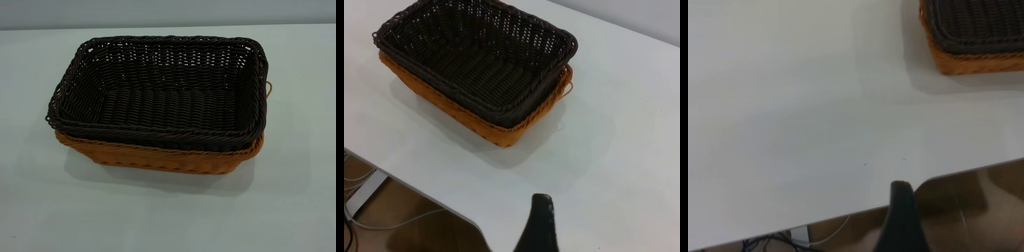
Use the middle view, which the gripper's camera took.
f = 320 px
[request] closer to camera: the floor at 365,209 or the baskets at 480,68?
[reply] the baskets
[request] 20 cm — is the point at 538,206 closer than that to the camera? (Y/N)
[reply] Y
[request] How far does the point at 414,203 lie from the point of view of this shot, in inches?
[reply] 55.2 in
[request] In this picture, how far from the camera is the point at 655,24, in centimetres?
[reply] 73.3 cm
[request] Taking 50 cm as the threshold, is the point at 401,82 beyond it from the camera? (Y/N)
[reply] Y
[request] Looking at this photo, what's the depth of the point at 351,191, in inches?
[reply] 57.4 in
